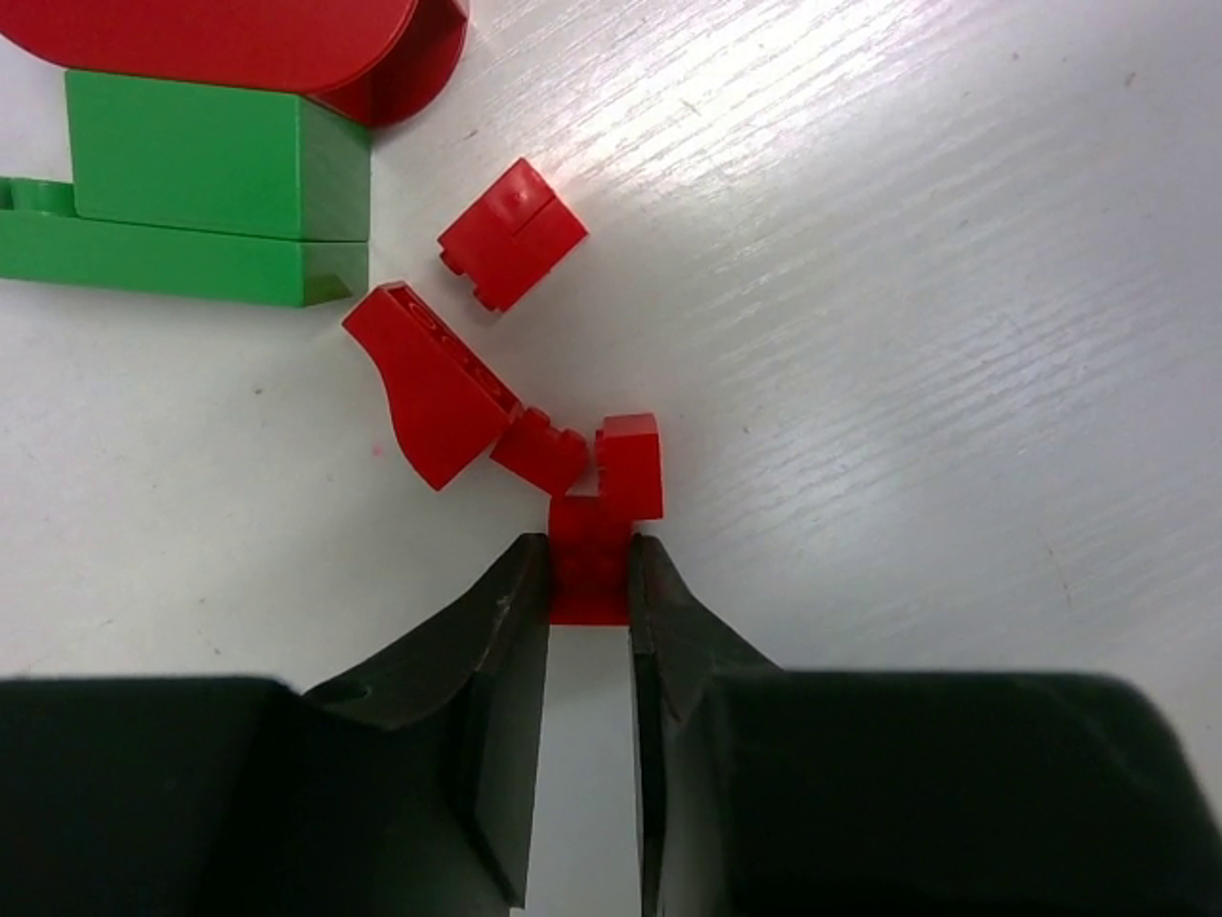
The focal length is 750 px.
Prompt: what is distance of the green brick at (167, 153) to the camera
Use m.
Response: That's 0.101 m.

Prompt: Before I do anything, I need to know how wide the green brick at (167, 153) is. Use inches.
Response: I'd estimate 0.7 in.

